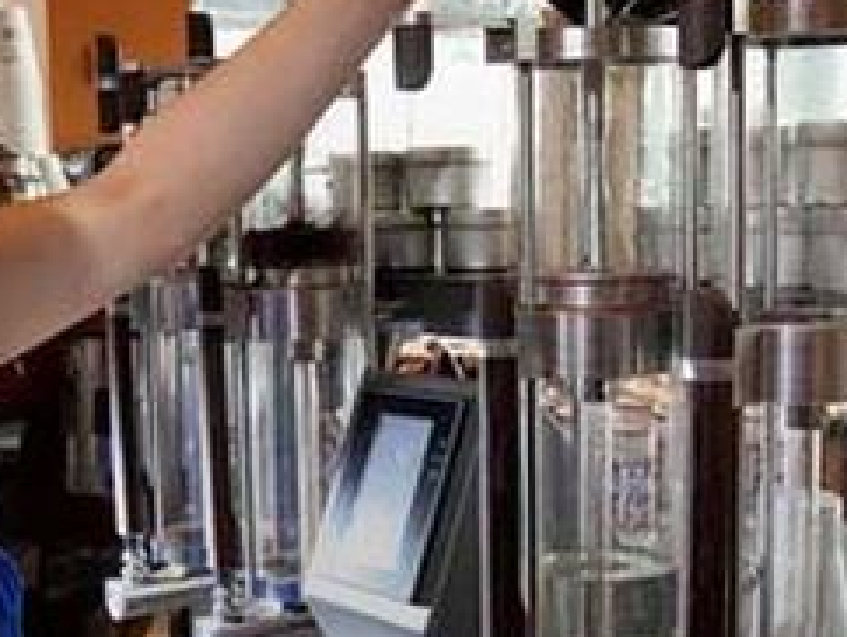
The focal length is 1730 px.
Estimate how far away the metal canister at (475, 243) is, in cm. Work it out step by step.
Edges: (443, 239), (515, 239)
Actual size ≈ 6.3 cm
Apparent size = 515 - 443 = 72 px
Depth = focal length × actual size / apparent size = 1730 × 6.3 / 72 = 151.4 cm
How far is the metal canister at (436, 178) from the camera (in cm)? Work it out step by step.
Edges: (401, 171), (482, 171)
Actual size ≈ 7.3 cm
Apparent size = 482 - 401 = 81 px
Depth = focal length × actual size / apparent size = 1730 × 7.3 / 81 = 155.9 cm
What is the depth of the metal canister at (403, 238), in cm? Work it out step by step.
Edges: (403, 212), (403, 271)
Actual size ≈ 5.4 cm
Apparent size = 271 - 212 = 59 px
Depth = focal length × actual size / apparent size = 1730 × 5.4 / 59 = 158.3 cm
